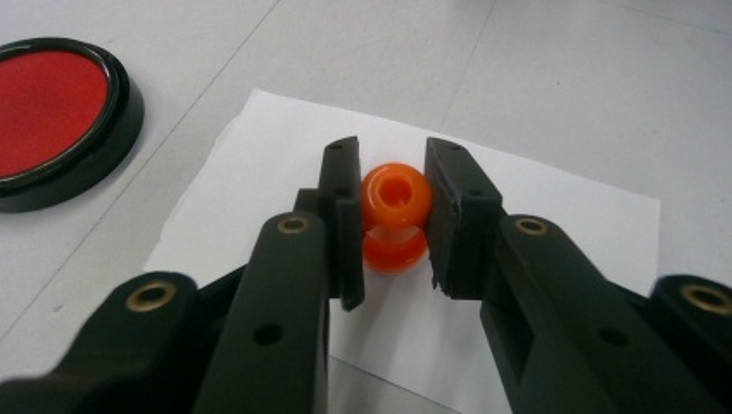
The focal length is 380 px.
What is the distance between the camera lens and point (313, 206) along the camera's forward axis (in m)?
0.084

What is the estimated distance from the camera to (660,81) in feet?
0.492

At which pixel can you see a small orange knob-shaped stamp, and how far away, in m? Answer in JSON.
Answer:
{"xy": [394, 214], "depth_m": 0.096}

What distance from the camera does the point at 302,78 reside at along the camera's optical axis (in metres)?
0.150

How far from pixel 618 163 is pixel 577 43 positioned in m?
0.060

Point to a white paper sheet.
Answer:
(536, 207)

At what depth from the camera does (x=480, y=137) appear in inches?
5.42

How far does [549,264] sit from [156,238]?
0.114 meters

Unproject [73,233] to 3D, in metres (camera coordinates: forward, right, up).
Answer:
(0.121, -0.095, -0.009)

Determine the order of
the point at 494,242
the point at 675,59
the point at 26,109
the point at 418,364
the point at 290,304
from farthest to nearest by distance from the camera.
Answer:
the point at 675,59 > the point at 26,109 > the point at 418,364 > the point at 494,242 > the point at 290,304

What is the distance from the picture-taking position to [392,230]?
9.8 cm

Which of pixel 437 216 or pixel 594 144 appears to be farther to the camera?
pixel 594 144

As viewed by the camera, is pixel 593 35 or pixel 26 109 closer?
pixel 26 109

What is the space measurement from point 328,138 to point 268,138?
0.073 feet

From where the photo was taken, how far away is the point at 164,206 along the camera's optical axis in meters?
0.125

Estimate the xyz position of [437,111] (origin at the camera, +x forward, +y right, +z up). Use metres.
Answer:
(0.143, 0.027, 0.037)

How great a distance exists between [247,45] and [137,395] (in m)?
0.148

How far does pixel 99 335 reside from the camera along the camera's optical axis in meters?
0.049

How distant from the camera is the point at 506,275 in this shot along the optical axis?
0.069 m

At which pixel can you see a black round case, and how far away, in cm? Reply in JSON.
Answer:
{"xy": [49, 118], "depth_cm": 12.7}
